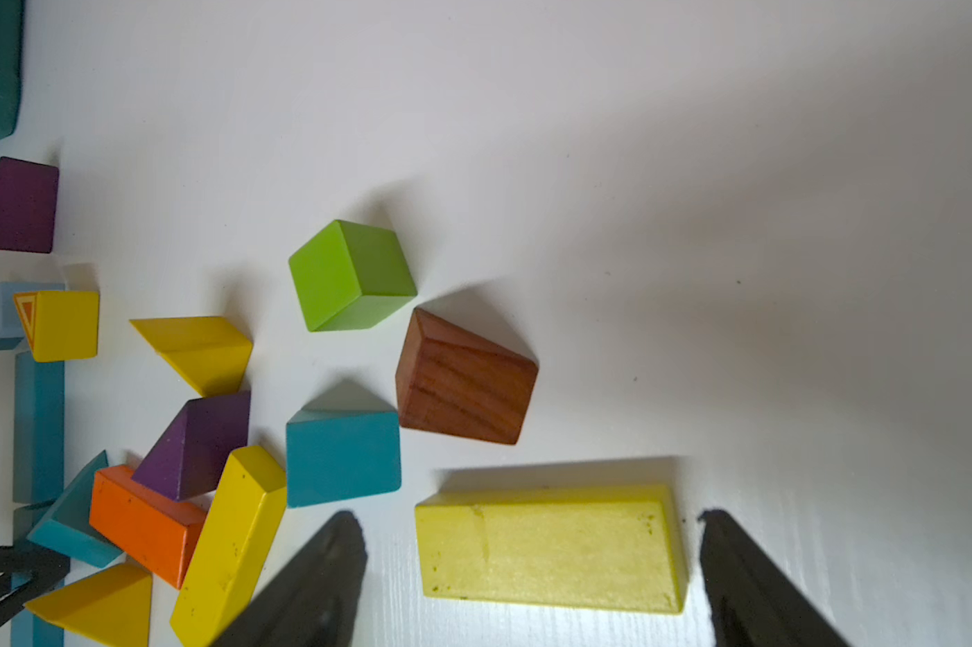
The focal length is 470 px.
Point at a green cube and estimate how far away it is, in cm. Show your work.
Pixel: (349, 271)
Edge pixels: (296, 291), (404, 258)
Span in pixels = √((404 − 296)² + (291 − 258)²) = 113 px
Physical span ≈ 4.1 cm
Depth = focal length × physical span / span in pixels = 470 × 4.1 / 113 = 17.1 cm
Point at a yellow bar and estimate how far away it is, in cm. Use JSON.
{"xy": [566, 548], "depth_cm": 14.3}
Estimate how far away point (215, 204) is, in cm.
24.8
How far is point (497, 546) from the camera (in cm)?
15.3
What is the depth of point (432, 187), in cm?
18.9
